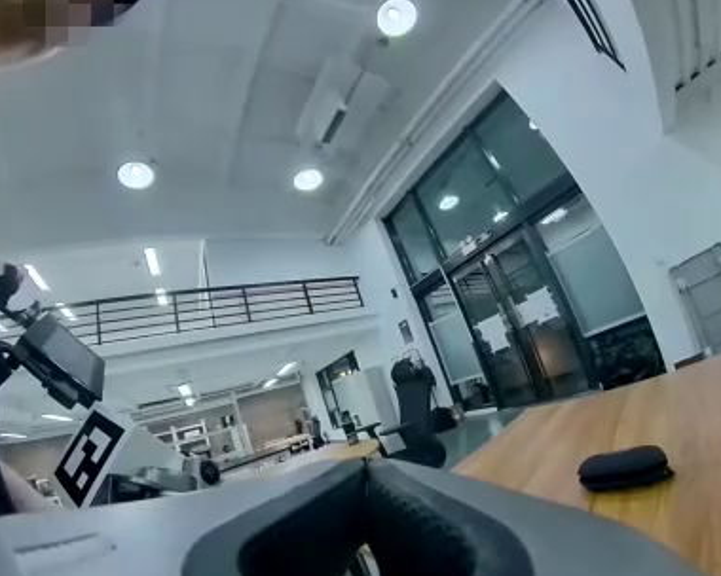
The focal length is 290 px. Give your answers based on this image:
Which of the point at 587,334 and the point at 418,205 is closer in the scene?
the point at 587,334

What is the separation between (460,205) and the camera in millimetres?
4489

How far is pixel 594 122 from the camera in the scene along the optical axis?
2.40 metres

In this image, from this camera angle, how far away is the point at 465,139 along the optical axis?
13.987 feet

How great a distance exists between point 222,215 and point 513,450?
5761mm

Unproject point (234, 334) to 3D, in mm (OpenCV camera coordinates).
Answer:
(-2055, 725, 4408)

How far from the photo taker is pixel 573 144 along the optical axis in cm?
266.1

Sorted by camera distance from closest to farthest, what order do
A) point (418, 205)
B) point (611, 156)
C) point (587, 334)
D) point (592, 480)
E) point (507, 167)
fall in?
point (592, 480), point (611, 156), point (587, 334), point (507, 167), point (418, 205)

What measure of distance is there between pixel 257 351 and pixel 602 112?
581.1 cm

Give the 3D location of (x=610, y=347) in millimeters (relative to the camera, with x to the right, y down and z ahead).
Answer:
(2790, 599, 2528)

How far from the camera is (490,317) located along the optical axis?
4.09m

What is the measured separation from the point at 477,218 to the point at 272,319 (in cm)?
372.8

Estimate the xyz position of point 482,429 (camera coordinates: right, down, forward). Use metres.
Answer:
(1.635, 1.859, 3.334)

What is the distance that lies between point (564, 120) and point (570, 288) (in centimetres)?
204.6

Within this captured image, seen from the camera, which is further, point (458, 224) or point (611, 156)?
point (458, 224)

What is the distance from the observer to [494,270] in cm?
399.8

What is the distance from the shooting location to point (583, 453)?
0.48 metres

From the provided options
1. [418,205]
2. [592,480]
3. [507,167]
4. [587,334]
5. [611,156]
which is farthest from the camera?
[418,205]

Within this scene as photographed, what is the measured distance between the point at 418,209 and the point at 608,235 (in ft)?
10.30

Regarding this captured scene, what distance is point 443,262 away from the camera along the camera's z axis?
471.6cm

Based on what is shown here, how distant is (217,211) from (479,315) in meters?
4.99

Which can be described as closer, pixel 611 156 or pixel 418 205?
pixel 611 156

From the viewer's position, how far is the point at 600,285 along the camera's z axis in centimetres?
280.5
